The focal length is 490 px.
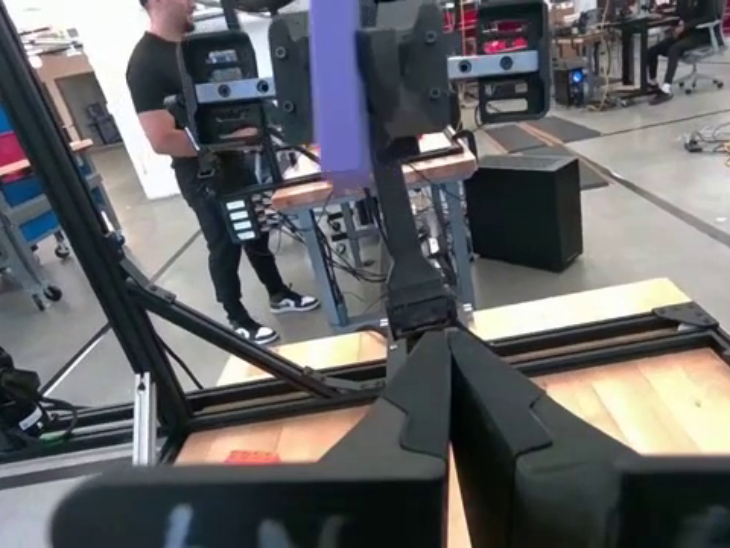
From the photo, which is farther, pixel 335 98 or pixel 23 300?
pixel 23 300

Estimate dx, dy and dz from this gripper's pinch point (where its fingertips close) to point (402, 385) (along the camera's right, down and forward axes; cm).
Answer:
(-1.3, 0.0, -3.2)

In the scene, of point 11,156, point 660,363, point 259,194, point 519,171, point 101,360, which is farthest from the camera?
point 11,156

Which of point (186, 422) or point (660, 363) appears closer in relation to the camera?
point (660, 363)

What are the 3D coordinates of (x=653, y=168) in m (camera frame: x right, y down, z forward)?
(2.292, -0.842, 3.716)

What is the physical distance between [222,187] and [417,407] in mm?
2046

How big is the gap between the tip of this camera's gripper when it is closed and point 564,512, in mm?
62

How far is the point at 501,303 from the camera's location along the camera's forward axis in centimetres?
237.9

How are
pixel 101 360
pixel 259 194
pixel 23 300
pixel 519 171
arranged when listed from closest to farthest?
pixel 259 194, pixel 519 171, pixel 101 360, pixel 23 300

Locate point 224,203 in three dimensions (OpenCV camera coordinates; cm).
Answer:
(-54.0, -27.5, 195.1)

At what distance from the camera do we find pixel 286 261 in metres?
3.315

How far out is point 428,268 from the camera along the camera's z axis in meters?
0.633

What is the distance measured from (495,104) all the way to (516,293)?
89.45 inches

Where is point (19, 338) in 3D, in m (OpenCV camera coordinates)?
(-2.215, 0.415, 3.328)

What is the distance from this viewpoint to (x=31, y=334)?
10.946 feet

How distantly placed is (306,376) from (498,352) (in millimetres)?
265

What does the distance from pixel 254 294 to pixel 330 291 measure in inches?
43.20

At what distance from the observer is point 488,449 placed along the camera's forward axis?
7.1cm

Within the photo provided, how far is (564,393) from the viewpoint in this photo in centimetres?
59.4

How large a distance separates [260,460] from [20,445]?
1.212 ft

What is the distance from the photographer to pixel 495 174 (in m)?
2.534

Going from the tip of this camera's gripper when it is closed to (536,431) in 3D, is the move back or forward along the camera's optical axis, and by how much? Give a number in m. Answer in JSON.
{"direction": "back", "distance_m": 0.046}

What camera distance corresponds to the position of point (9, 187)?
3525mm

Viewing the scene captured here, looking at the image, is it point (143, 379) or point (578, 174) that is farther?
point (578, 174)

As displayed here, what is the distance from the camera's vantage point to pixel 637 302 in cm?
70.9

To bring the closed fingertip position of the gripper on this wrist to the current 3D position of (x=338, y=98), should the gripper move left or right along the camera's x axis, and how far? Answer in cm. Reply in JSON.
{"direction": "left", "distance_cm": 2.8}
